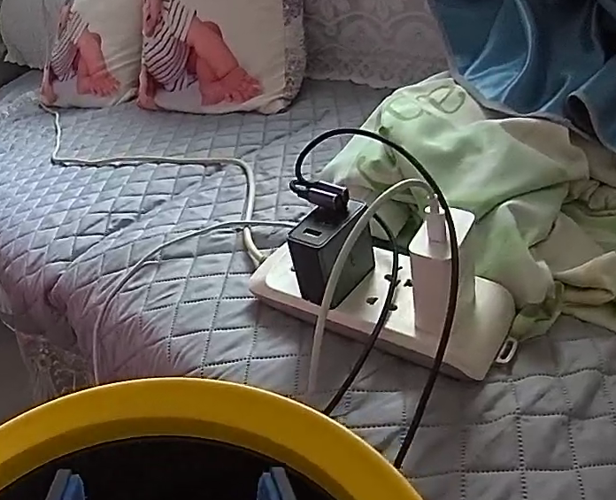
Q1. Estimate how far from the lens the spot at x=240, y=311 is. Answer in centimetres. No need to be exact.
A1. 43

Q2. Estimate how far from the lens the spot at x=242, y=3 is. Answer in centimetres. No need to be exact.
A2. 80

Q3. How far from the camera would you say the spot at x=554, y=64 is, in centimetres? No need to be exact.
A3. 46

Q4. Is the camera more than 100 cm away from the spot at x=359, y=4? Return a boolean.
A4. false

